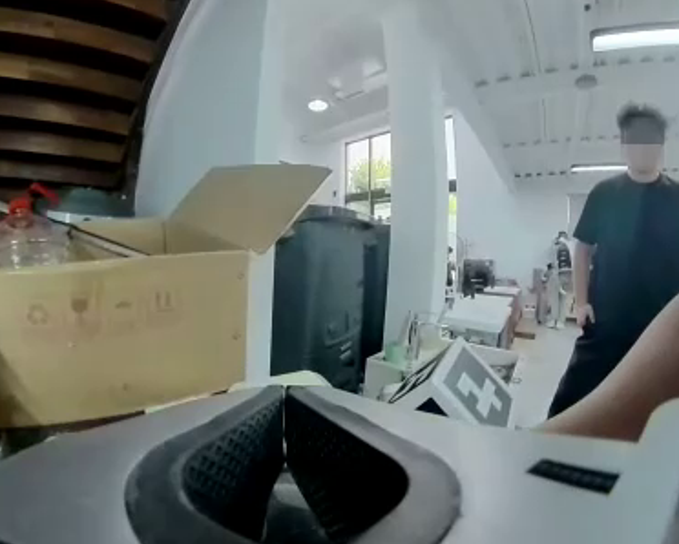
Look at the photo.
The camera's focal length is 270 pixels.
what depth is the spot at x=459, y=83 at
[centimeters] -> Approximately 217.1 cm
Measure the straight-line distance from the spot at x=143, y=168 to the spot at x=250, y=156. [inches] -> Approximately 63.4 in
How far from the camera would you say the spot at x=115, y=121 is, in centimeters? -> Approximately 129.6 cm
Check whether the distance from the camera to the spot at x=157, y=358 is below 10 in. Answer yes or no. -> No
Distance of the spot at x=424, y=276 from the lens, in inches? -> Approximately 53.8 in
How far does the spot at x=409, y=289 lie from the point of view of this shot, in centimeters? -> Approximately 141.5 cm
